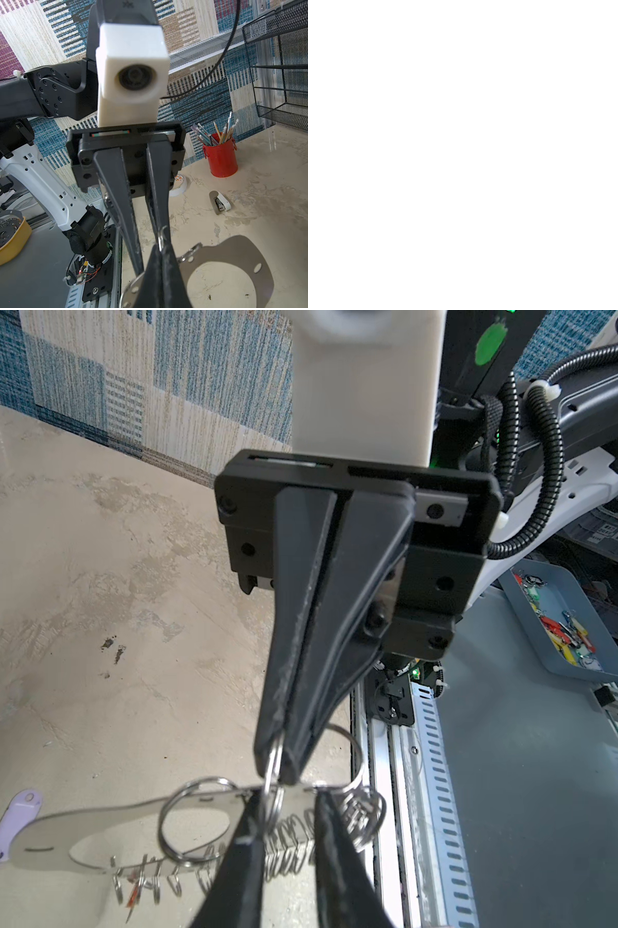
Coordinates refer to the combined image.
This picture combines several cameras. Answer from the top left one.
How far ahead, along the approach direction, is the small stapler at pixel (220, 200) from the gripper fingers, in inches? 12.1
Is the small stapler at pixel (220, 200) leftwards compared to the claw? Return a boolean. False
